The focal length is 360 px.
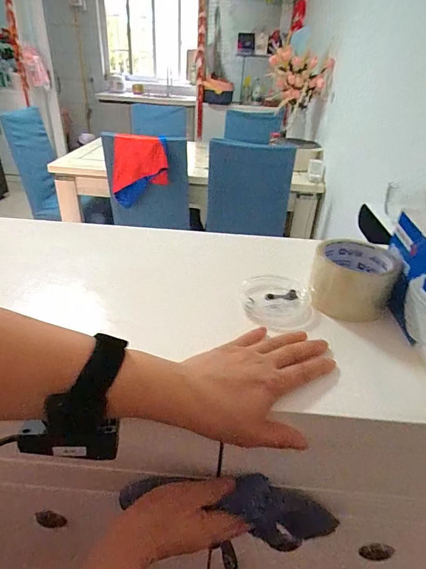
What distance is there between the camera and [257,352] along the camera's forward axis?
0.316m

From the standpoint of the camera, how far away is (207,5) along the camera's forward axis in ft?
6.031

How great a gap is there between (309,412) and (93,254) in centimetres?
43.9

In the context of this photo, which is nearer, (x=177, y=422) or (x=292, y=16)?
(x=177, y=422)

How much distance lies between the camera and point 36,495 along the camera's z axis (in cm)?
39.6

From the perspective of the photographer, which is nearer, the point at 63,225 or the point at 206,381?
the point at 206,381

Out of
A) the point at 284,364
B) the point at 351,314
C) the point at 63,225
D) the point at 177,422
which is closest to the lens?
the point at 177,422

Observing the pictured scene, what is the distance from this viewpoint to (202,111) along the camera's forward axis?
2297 mm

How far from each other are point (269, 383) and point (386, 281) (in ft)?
0.608

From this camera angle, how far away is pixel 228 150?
1372 mm

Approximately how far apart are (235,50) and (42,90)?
44.57 inches

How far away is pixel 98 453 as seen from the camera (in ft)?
0.883

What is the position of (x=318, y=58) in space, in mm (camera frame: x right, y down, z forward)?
(461, -985, 1557)

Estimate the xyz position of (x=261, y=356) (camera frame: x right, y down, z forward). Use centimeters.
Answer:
(4.2, 6.2, 30.8)

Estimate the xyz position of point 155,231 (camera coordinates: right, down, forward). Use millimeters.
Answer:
(-91, -83, 562)

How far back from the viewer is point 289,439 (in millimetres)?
285

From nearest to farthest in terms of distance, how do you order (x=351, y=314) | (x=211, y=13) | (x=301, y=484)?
(x=301, y=484)
(x=351, y=314)
(x=211, y=13)

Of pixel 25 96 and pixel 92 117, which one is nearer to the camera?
pixel 25 96

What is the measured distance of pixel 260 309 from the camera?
391 mm

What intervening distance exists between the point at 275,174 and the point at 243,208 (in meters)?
0.209

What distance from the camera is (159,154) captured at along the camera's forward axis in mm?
1290

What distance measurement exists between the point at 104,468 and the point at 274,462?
0.170m

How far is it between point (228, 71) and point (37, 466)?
244.2cm
